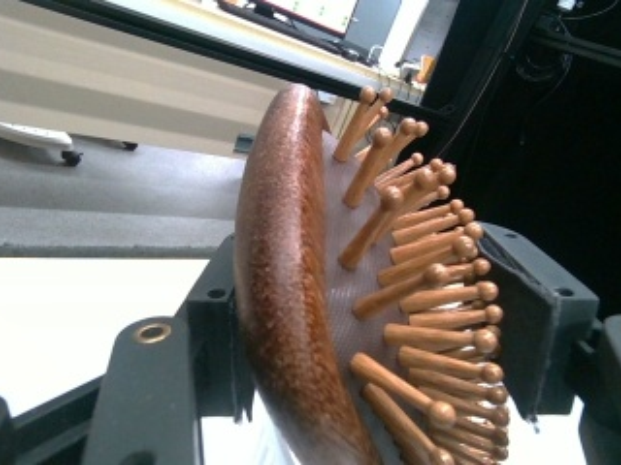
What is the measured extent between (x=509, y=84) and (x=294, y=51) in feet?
2.211

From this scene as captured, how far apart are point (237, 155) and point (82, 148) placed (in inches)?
30.38

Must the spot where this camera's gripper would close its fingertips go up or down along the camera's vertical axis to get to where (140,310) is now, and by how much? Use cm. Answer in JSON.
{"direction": "down", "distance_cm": 4.8}

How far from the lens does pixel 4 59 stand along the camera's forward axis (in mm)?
1013

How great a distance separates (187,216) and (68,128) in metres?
0.538

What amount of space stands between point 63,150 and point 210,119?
2.209ft

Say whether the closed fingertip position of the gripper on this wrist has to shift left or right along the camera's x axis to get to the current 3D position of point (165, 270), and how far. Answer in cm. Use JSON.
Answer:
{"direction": "left", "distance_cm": 13.5}

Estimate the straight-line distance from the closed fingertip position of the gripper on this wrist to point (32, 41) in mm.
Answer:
1214

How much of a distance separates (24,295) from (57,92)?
1029 mm

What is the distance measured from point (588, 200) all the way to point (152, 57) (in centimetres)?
128.5

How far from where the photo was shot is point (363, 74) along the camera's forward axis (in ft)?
4.684

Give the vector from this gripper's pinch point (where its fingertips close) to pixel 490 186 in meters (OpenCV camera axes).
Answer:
(0.616, -0.168, 1.340)

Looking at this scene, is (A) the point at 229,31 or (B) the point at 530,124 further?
(B) the point at 530,124

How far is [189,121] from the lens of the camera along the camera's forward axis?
1301 millimetres

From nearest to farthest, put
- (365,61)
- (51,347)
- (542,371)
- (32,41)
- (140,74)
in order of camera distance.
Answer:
(542,371)
(51,347)
(32,41)
(140,74)
(365,61)

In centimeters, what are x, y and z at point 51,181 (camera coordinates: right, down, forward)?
(-90.7, -18.1, 149.9)

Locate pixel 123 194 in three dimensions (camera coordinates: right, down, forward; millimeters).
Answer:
(-696, -141, 1590)

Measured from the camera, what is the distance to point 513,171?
54.32 inches

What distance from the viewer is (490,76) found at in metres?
1.234

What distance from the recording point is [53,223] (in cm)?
131.4

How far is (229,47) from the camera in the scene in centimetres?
90.9

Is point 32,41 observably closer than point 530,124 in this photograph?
Yes

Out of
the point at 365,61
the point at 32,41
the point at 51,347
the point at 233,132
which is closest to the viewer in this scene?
the point at 51,347

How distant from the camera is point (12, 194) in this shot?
1362mm

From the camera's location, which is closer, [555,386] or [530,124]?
[555,386]

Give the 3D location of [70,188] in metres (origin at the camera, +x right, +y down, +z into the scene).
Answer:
(-0.841, -0.154, 1.502)

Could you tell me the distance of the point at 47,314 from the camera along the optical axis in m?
0.269
